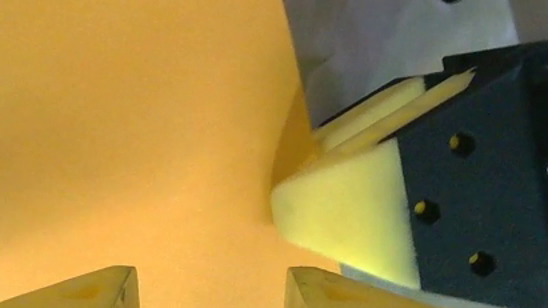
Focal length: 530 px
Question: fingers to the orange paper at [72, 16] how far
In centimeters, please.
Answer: The fingertips are 6.5 cm from the orange paper at [72, 16].

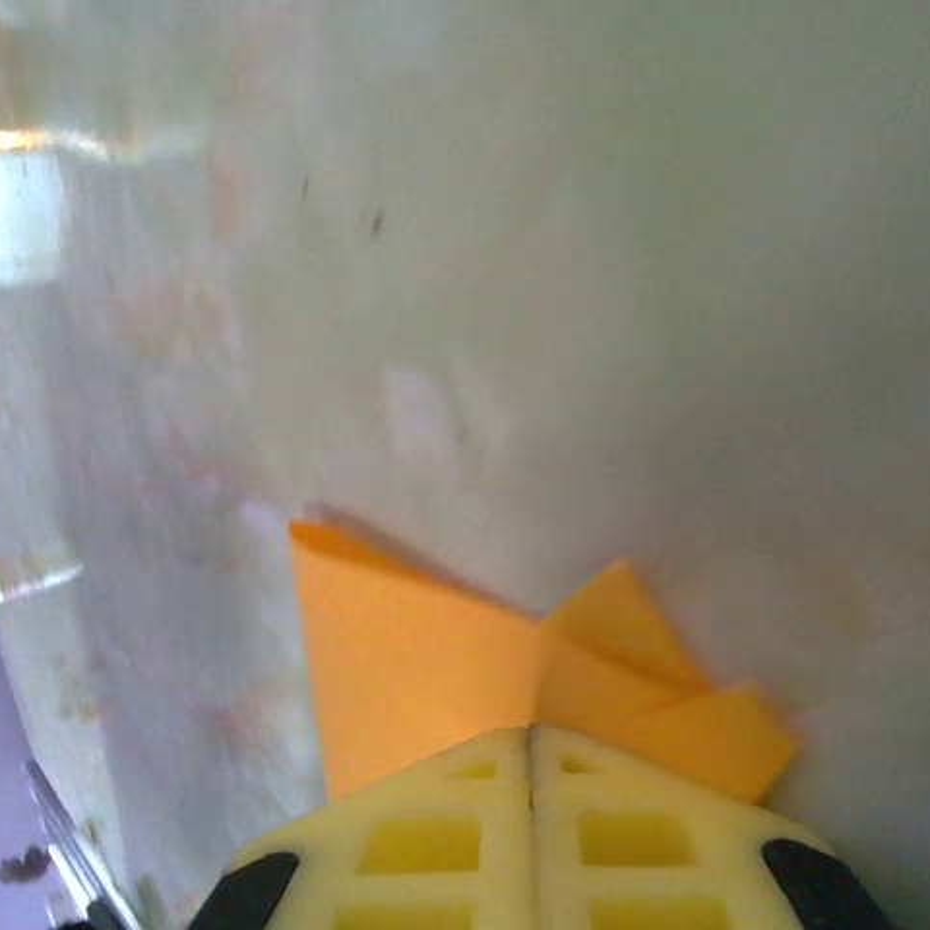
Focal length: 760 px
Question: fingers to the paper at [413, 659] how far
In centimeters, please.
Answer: The fingertips are 2.4 cm from the paper at [413, 659].

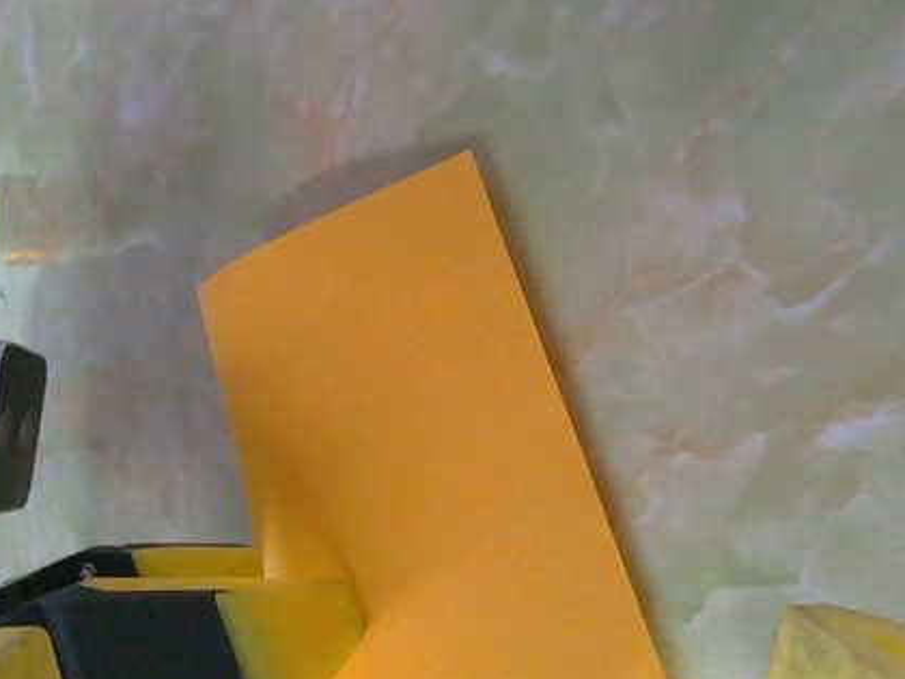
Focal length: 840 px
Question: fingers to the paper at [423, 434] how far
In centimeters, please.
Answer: The fingertips are 11.5 cm from the paper at [423, 434].

